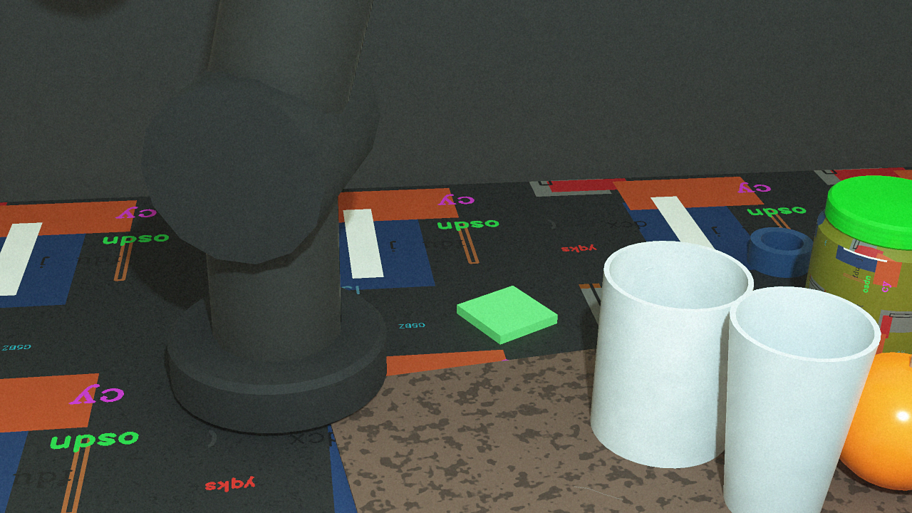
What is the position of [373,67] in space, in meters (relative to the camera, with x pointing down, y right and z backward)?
(-0.176, -0.077, -1.110)

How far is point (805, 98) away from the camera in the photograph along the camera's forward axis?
119.0 centimetres

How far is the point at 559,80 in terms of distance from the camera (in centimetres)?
114.3

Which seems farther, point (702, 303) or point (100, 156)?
point (100, 156)

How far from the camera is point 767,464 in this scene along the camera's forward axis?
61.1cm

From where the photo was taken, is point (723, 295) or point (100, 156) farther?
point (100, 156)

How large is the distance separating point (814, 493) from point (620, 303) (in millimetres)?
141

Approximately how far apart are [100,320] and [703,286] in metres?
0.405

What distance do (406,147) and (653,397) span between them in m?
0.548

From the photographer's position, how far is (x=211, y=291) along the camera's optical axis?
2.328ft

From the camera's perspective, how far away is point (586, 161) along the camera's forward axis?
1.187 metres

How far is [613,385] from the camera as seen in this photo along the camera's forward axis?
2.214 feet

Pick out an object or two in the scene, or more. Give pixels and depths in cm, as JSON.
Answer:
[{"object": "tile", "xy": [506, 314], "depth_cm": 82.0}]

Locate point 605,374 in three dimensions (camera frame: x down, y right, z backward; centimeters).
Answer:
(6.7, 8.5, -68.0)

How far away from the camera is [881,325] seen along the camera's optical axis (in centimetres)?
71.0

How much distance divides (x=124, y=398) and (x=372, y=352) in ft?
0.516

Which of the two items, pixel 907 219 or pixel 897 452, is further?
pixel 907 219

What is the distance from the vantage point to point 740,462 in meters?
0.625
